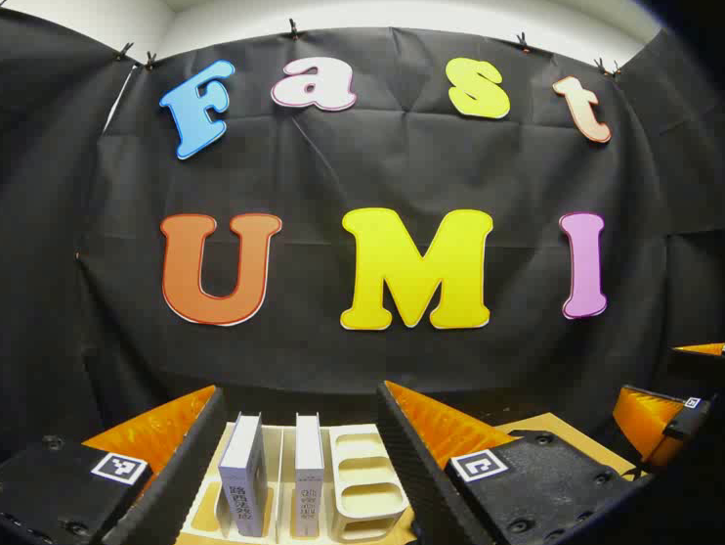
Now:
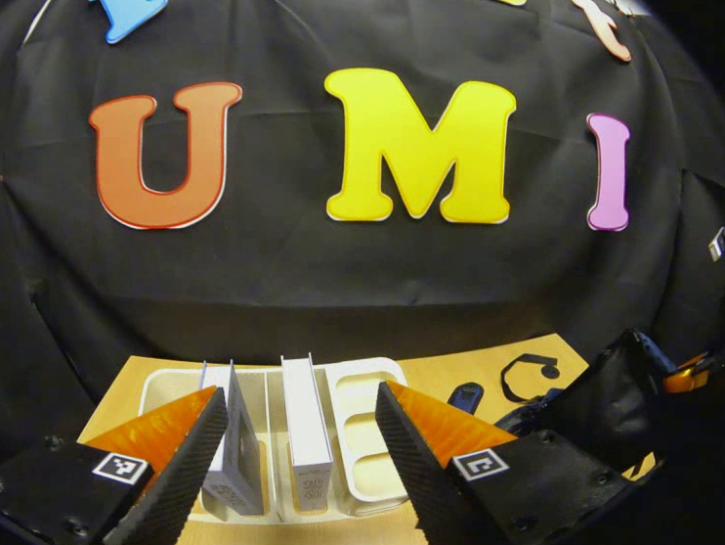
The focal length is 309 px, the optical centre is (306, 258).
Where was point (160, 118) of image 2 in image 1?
[218, 238]
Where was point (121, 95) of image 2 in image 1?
[188, 211]
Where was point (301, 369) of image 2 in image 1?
[310, 424]
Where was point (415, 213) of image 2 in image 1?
[409, 324]
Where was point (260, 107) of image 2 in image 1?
[294, 236]
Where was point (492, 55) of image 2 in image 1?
[475, 178]
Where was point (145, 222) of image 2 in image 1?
[199, 318]
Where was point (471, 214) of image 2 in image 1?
[456, 322]
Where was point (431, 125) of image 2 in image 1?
[422, 253]
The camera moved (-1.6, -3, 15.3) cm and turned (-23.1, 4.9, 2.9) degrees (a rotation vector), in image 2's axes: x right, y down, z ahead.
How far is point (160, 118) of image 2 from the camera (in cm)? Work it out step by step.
Same point in image 1: (218, 238)
Lens distortion: too large to triangulate
Depth ≈ 41.7 cm
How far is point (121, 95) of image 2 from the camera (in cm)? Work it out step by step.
Same point in image 1: (188, 211)
Lens distortion: too large to triangulate
Depth ≈ 39.1 cm
